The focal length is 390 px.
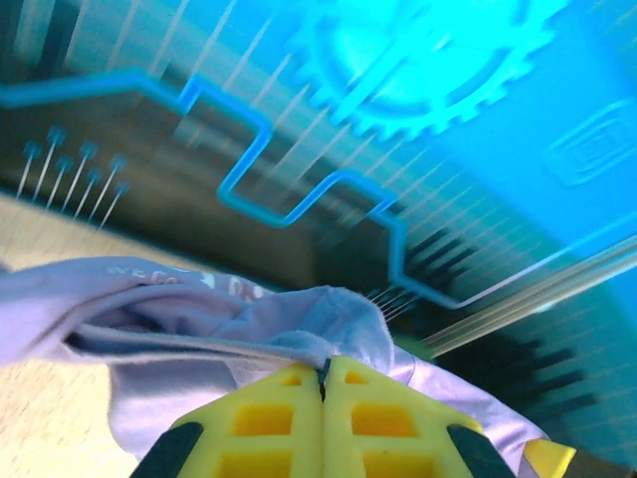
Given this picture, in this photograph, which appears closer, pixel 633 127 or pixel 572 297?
pixel 633 127

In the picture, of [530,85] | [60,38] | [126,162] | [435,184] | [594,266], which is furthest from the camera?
[594,266]

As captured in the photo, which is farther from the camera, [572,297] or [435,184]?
[572,297]

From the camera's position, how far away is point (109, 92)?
43.8 centimetres

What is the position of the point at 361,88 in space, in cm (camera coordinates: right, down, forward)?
(5.1, -17.8, 45.7)

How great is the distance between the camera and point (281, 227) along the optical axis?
2.066 ft

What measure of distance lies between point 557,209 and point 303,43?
0.498m

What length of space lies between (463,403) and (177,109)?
0.435 meters

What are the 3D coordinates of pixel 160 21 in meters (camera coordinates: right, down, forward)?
(-0.159, -0.219, 0.387)

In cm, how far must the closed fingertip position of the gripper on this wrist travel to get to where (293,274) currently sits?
63.9

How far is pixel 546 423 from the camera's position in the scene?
0.719m

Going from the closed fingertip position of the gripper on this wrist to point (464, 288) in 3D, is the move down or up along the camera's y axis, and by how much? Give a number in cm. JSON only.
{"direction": "down", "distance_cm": 6.9}

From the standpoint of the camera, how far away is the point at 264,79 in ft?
1.445

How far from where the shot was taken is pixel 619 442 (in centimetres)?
63.1

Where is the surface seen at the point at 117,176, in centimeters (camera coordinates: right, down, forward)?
(-27.5, -8.4, 52.7)

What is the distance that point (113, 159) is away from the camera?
1.664 ft

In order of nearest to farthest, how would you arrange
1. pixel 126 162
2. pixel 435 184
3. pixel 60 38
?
pixel 60 38, pixel 126 162, pixel 435 184

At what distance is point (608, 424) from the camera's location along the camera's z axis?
65.0cm

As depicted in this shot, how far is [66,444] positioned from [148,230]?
307mm

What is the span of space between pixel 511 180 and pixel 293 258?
1.231 feet

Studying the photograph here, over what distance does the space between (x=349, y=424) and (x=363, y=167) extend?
0.506m

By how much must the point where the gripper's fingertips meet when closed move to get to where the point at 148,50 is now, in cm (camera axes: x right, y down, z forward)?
(-18.1, -23.4, 31.4)

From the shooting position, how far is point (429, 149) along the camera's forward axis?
0.532 m

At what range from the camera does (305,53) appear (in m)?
0.422

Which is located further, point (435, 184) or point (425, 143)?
point (435, 184)

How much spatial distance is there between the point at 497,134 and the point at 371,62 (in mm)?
209

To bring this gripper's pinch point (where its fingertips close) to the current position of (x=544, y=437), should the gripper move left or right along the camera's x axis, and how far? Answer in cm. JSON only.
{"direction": "right", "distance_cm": 18.9}
